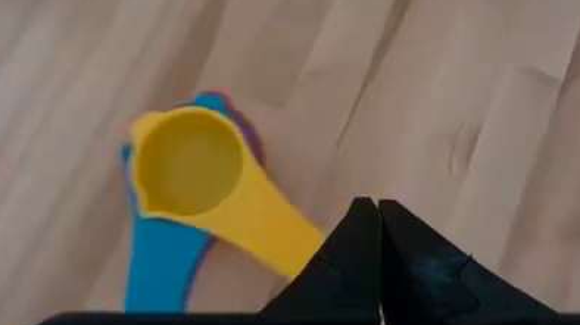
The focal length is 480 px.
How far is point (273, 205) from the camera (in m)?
0.27
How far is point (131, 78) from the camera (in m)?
0.35
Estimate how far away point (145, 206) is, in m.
0.26
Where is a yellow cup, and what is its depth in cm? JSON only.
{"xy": [205, 188], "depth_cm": 27.4}
